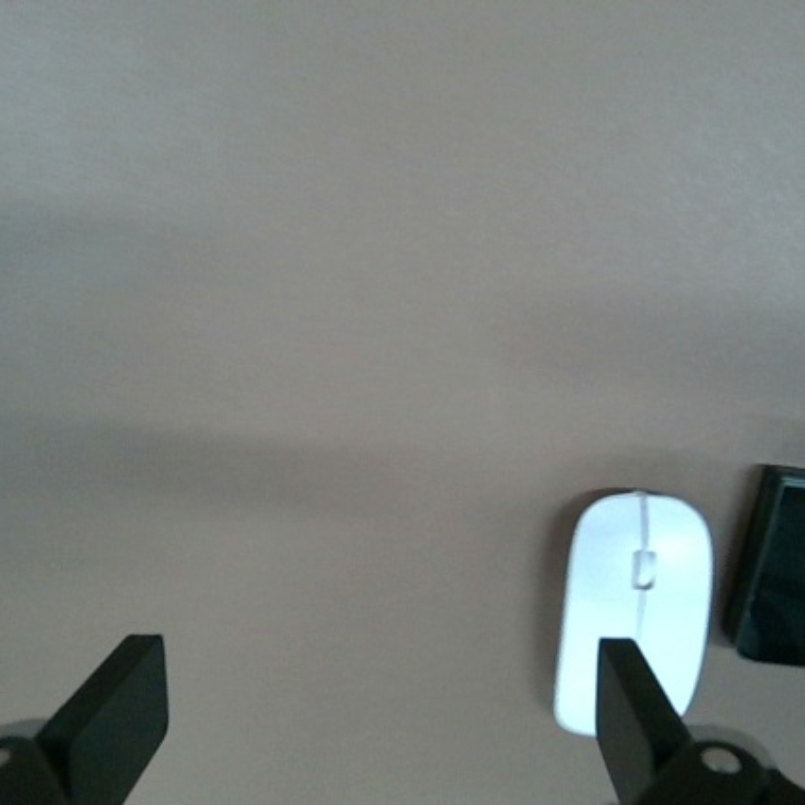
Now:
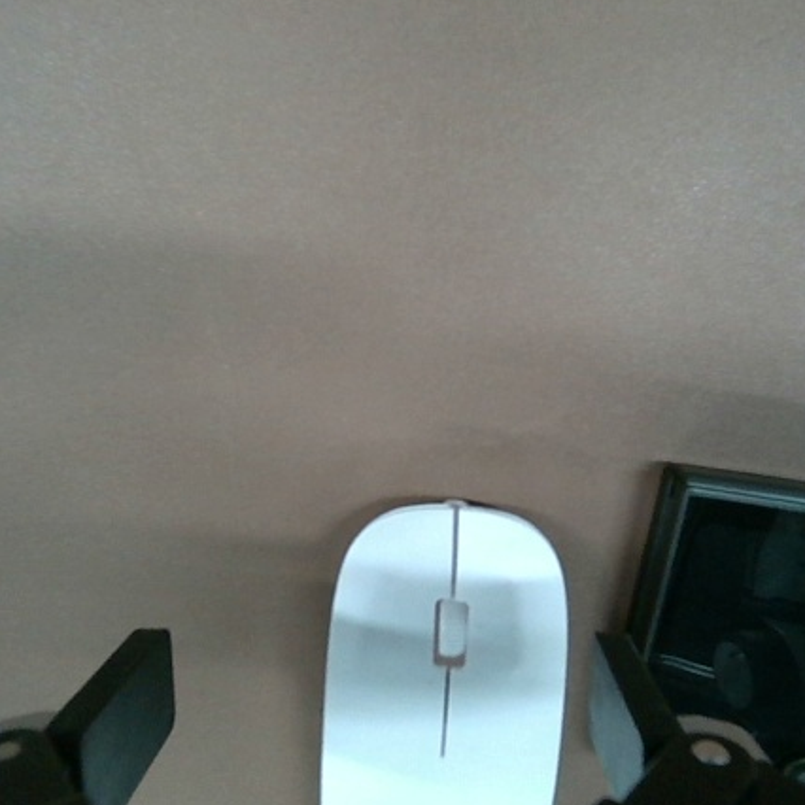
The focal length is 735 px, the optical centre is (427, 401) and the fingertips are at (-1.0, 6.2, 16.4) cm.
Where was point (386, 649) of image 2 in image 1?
[603, 578]
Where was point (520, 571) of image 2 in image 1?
[683, 533]
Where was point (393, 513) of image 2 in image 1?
[606, 499]
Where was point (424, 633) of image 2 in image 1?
[626, 571]
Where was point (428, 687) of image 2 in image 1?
[628, 601]
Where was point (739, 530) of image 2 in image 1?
out of view
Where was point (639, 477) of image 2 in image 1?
[748, 474]
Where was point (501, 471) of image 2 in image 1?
[664, 471]
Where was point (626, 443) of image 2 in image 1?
[741, 453]
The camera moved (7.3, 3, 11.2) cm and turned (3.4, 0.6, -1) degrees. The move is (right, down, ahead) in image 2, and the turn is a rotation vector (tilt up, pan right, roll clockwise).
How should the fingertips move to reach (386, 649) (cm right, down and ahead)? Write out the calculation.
Match in image 1: (603, 578)
Lens distortion: small
With the camera's turn undone = (603, 578) rotated by (-3.4, -0.6, 1) degrees = (594, 627)
Disparity in x = 594 - 386 = 208 px
Pixels from centre = 594 - 427 = 167 px
Depth = (focal length * move right - pixels from centre * move ahead) / disparity = (735 * 7.3 - 167 * 11.2) / 208 = (5365.5 - 1870.4) / 208 = 3495.1 / 208 = 16.8 cm
Right of the camera = (x - centre x) * depth / focal length = (386 - 427) * 16.8 / 735 = -0.9 cm
Down from the camera = (y - centre y) * depth / focal length = (649 - 401) * 16.8 / 735 = 5.7 cm
Offset = (right, down, depth) - fingertips = (-0.9, 5.7, 16.8) - (-1.0, 6.2, 16.4) = (0.1, -0.5, 0.4) cm
Would closing now pinch that exact spot? yes
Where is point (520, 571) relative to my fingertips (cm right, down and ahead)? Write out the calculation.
Match in image 1: (683, 533)
Lens distortion: small
With the camera's turn undone = (683, 533) rotated by (-3.4, -0.6, 1) degrees = (675, 582)
Disparity in x = 675 - 520 = 155 px
Pixels from centre = 675 - 427 = 248 px
Depth = (focal length * move right - pixels from centre * move ahead) / disparity = (735 * 7.3 - 248 * 11.2) / 155 = (5365.5 - 2777.6) / 155 = 2587.9 / 155 = 16.7 cm
Right of the camera = (x - centre x) * depth / focal length = (520 - 427) * 16.7 / 735 = 2.1 cm
Down from the camera = (y - centre y) * depth / focal length = (571 - 401) * 16.7 / 735 = 3.9 cm
Offset = (right, down, depth) - fingertips = (2.1, 3.9, 16.7) - (-1.0, 6.2, 16.4) = (3.1, -2.3, 0.3) cm
Would closing now pinch that exact spot? no
